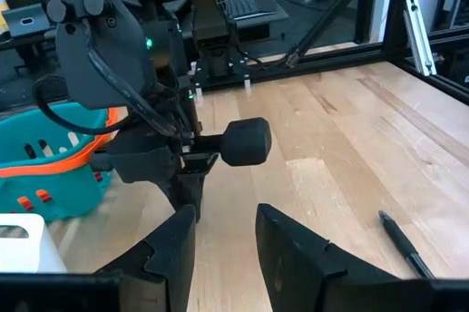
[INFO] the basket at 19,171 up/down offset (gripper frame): down by 5.0 cm
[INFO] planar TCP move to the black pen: right by 16.9 cm, down by 9.8 cm
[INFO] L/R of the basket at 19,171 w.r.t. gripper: left
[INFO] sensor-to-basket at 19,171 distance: 29.3 cm
